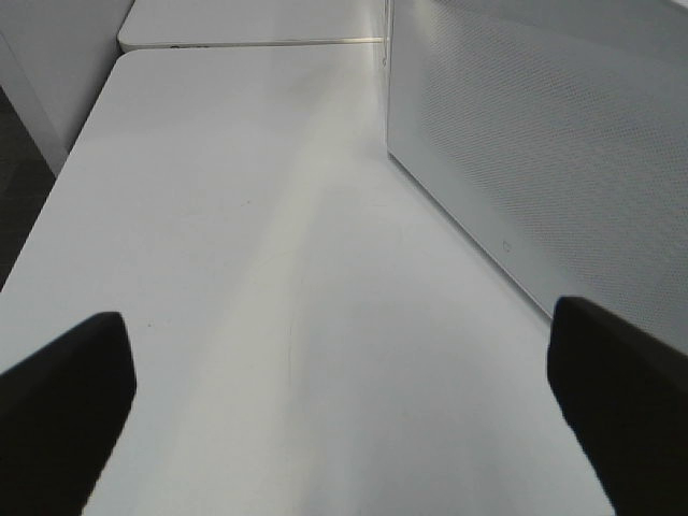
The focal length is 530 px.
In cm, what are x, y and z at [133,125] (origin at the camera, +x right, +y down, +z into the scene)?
(-23.5, -12.3, 60.2)

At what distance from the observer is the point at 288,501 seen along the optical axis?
1.104 feet

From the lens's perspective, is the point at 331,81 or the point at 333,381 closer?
the point at 333,381

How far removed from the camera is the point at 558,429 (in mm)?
359

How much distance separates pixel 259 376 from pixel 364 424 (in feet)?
0.279

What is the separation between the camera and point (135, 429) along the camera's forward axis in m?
0.371

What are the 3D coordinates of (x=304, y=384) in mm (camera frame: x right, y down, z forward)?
(-27, 109, 387)

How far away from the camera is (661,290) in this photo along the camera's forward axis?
0.298 meters

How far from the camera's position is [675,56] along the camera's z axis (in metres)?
0.238

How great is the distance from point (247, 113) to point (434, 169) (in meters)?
0.248

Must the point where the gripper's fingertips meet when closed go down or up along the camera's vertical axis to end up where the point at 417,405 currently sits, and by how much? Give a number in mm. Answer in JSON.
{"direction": "down", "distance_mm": 89}

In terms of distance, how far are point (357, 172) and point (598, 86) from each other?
28.0cm

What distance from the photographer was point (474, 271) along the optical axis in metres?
0.448

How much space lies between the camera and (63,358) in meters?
0.096

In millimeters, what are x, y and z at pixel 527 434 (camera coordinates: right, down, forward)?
(124, 134, 358)

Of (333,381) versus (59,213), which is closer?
(333,381)

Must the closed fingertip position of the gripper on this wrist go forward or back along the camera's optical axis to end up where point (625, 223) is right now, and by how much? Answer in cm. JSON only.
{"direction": "forward", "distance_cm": 18.2}

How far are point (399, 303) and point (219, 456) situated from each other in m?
0.174

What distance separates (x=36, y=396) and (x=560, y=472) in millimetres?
341

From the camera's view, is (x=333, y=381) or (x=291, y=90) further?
(x=291, y=90)

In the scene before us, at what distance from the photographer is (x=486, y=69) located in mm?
358

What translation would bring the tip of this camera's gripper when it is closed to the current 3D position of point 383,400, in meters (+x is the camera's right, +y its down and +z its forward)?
(0.029, 0.086, 0.256)

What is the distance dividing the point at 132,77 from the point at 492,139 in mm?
484

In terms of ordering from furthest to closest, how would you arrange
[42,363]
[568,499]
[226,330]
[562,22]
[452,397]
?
[226,330]
[452,397]
[568,499]
[562,22]
[42,363]

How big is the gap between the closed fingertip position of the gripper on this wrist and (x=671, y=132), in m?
0.221

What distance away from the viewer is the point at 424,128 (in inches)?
18.14

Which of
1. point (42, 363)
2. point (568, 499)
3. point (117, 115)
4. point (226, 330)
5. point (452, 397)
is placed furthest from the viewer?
point (117, 115)
